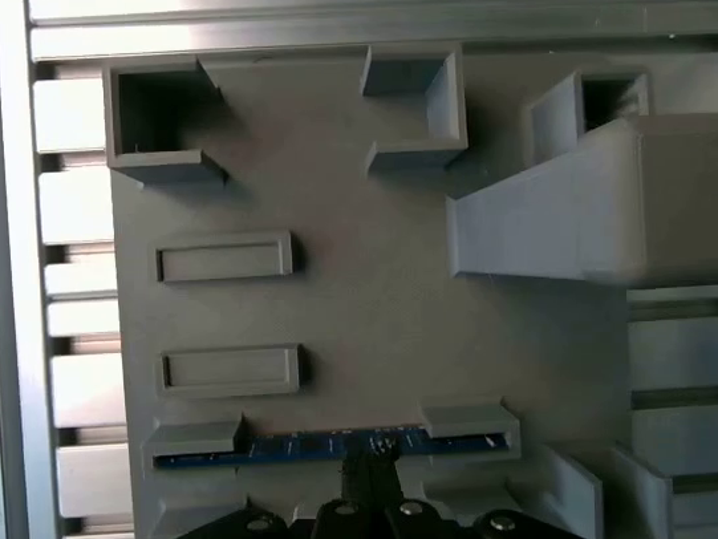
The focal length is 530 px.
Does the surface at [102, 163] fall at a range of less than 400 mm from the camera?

Yes.

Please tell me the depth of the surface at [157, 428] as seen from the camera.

213 mm.

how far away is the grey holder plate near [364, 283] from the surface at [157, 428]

104 mm.

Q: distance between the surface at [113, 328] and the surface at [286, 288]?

77 mm.

